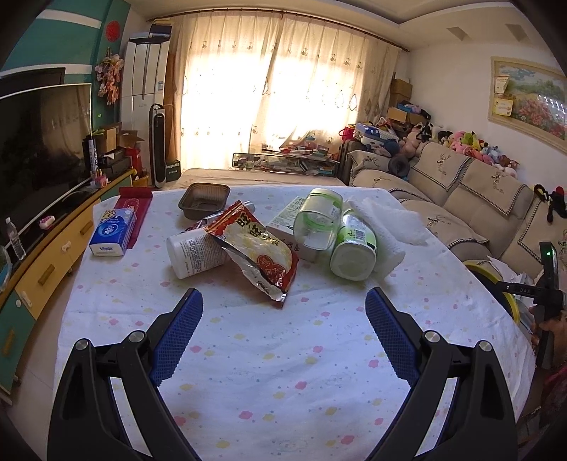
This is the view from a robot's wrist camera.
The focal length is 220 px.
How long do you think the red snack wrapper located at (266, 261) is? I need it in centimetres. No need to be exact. 11 centimetres
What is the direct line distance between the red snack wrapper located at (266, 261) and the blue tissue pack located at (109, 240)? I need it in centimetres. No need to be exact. 21 centimetres
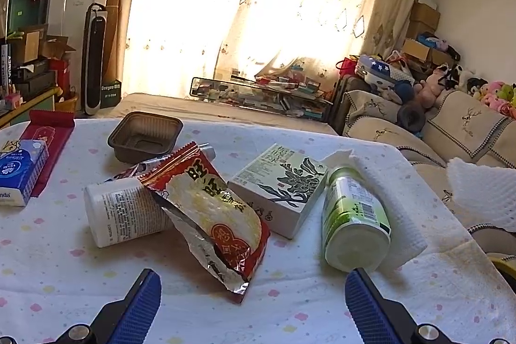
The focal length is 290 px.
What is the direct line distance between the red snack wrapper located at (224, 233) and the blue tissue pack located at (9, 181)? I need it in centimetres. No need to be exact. 21 centimetres
